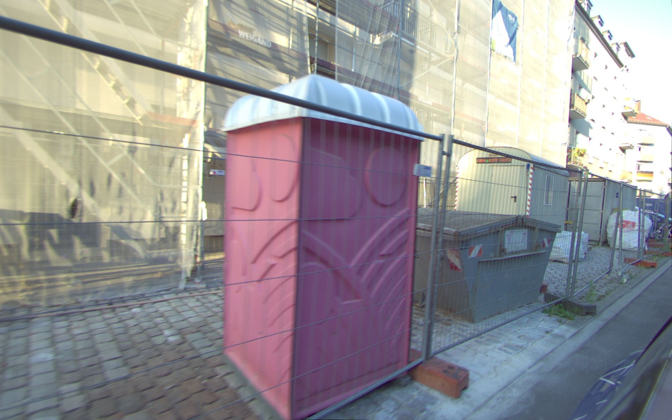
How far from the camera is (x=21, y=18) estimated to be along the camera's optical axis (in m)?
1.08

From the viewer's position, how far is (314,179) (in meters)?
2.17

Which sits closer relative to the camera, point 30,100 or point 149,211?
point 149,211

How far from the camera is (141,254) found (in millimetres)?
4844

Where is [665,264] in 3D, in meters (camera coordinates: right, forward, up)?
(9.04, 9.40, -1.52)

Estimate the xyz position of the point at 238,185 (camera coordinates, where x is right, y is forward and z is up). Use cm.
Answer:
(-77, 286, 16)

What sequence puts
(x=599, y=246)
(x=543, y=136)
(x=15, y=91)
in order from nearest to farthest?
(x=15, y=91) < (x=599, y=246) < (x=543, y=136)

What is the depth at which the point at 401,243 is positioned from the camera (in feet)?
15.6

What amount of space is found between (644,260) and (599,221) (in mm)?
4930

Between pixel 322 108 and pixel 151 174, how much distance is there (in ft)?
12.4

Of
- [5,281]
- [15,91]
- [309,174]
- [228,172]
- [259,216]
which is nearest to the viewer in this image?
[259,216]

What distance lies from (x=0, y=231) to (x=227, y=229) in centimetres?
548

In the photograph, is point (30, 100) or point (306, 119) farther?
point (30, 100)

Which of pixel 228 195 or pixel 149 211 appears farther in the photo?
pixel 149 211

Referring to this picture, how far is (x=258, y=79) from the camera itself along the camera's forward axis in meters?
1.47

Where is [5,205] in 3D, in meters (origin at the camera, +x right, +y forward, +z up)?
(-5.49, 5.84, 0.00)

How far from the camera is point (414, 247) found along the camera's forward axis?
4595 millimetres

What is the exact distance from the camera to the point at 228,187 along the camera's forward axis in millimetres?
2960

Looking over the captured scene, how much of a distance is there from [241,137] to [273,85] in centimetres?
138

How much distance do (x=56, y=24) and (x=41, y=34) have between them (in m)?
0.06

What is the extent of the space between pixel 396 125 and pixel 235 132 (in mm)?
1346

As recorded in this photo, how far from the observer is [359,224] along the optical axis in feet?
7.97

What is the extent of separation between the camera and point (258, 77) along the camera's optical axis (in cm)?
147
